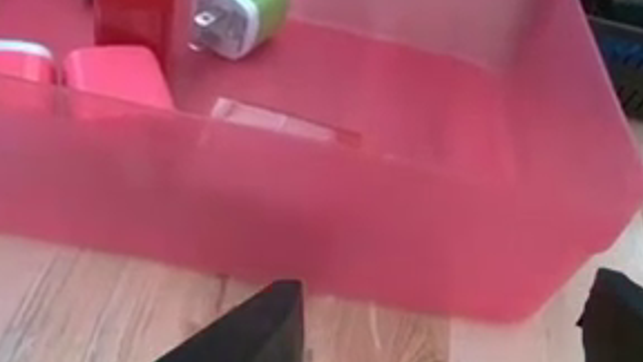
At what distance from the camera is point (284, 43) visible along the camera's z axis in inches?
13.59

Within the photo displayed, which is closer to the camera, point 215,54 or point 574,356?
point 574,356

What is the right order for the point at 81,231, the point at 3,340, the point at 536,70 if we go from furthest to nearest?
the point at 536,70 > the point at 81,231 > the point at 3,340

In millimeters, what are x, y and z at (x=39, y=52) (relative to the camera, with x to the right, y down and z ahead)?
(-95, -43, 253)

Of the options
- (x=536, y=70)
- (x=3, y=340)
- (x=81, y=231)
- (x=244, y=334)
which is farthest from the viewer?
(x=536, y=70)

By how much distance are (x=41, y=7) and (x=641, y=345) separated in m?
0.309

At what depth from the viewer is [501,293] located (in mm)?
231

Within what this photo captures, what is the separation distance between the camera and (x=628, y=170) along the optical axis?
0.692 feet

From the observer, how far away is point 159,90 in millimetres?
246

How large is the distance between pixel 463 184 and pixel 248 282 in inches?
3.25

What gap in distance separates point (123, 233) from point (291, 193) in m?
0.059

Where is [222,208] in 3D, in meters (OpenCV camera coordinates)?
(-0.028, 0.008, 0.214)

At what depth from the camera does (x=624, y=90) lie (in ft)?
1.142

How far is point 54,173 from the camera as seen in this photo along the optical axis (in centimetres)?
21.1

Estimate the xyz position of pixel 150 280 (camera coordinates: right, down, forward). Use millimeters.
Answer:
(-53, 31, 231)

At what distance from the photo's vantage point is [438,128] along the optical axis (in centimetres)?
32.0

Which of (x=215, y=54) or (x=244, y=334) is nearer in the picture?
(x=244, y=334)

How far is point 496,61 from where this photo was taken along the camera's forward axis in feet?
1.183

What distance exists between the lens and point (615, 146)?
224 millimetres

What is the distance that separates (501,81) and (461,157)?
69 mm

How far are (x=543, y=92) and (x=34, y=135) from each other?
0.197 m

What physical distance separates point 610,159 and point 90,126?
0.511ft

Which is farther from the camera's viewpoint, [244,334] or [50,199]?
[50,199]
